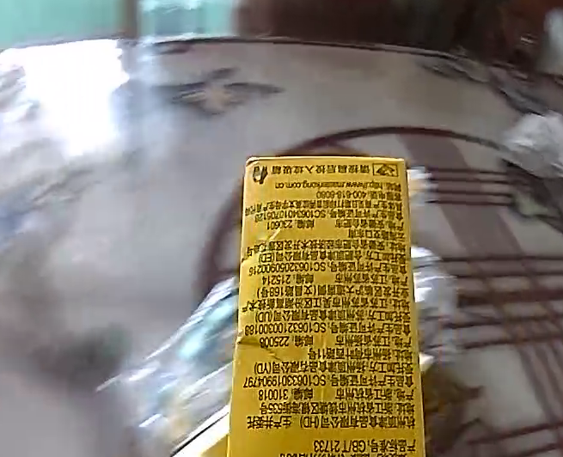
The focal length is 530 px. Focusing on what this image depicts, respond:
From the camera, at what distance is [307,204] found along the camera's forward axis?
0.11 m

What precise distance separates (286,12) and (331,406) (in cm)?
112.6

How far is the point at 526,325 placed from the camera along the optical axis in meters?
0.34

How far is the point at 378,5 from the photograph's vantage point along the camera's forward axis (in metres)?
1.12

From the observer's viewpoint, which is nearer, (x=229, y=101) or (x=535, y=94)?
(x=229, y=101)

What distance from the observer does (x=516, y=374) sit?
0.30 meters

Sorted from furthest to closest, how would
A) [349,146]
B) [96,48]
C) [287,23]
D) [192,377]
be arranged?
[287,23] → [96,48] → [349,146] → [192,377]

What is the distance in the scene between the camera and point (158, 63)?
1.844ft

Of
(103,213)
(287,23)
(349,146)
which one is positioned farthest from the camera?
(287,23)

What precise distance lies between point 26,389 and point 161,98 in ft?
1.06

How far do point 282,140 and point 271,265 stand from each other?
36.9cm

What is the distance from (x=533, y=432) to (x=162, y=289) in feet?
0.81

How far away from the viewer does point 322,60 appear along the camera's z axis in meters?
0.60

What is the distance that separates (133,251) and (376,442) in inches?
11.37

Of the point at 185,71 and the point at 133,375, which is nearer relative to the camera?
the point at 133,375

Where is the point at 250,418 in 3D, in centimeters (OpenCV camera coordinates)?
(-0.6, 3.4, 9.1)

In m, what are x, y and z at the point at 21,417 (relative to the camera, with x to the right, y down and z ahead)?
(-0.146, 0.096, 0.253)

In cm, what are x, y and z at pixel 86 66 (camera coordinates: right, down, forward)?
(-21.8, -19.1, 55.1)

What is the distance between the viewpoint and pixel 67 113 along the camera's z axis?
18.68 inches

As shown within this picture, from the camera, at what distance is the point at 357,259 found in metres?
0.10

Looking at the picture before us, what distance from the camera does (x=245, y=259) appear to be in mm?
107

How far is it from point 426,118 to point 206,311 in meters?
0.35

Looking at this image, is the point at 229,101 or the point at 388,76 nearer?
the point at 229,101
